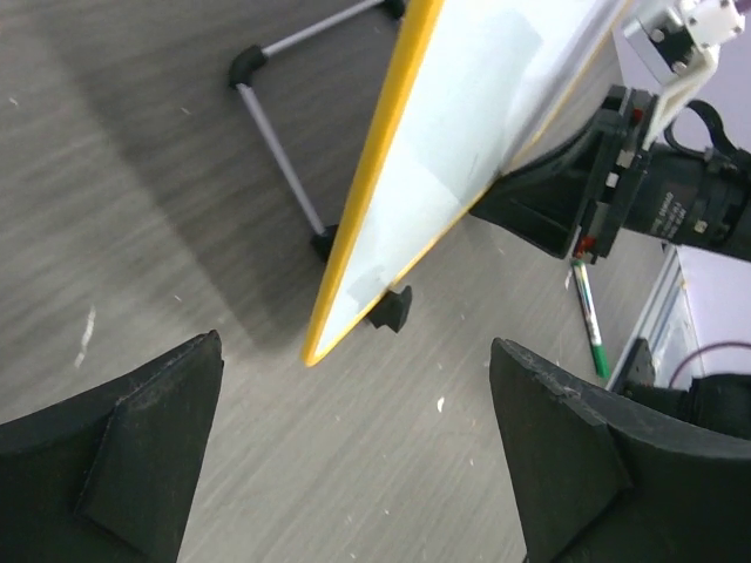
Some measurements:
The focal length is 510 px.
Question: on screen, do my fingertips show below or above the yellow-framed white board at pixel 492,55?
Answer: In the shot, the fingertips are below the yellow-framed white board at pixel 492,55.

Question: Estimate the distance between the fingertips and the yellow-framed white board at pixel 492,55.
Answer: The gap is 4.0 inches.

